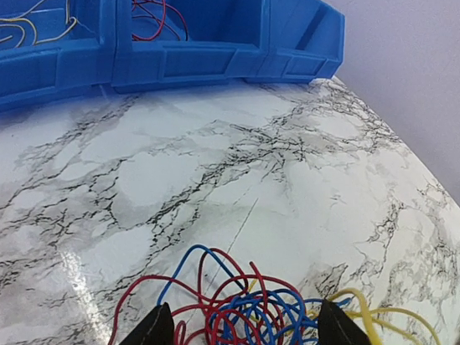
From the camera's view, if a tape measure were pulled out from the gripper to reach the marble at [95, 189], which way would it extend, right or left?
left
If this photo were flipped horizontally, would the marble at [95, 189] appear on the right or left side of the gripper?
right
